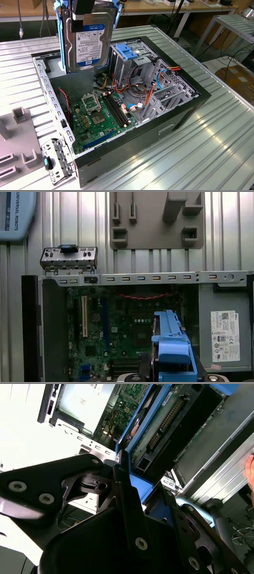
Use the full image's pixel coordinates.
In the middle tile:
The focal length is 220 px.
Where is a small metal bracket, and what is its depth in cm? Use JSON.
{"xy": [68, 256], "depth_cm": 35.2}
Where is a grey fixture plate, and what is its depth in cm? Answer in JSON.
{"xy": [156, 198], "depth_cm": 47.9}
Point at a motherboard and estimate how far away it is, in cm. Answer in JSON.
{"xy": [127, 326], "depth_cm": 46.9}
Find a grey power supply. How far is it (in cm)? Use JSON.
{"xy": [226, 335], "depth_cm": 33.1}
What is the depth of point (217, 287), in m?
0.323
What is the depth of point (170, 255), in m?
0.487
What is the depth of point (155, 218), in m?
0.479
